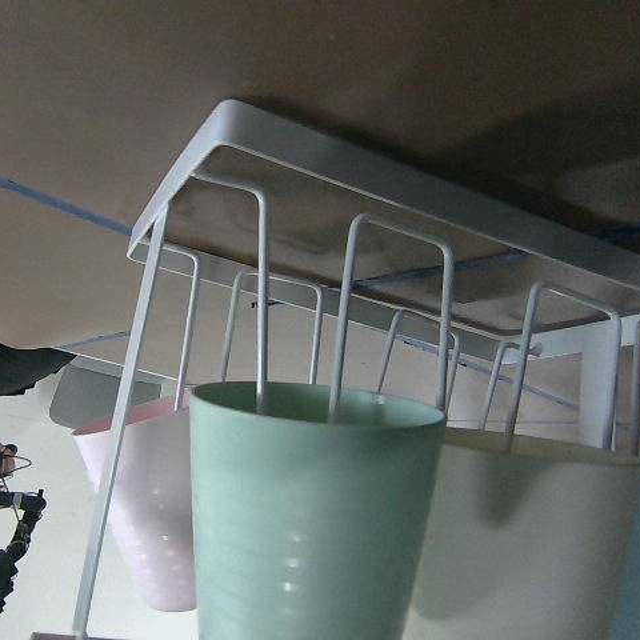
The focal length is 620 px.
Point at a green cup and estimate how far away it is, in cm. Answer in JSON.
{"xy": [310, 507], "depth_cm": 15.1}
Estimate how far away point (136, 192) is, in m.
0.255
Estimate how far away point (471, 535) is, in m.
0.182
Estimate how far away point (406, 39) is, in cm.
14.6
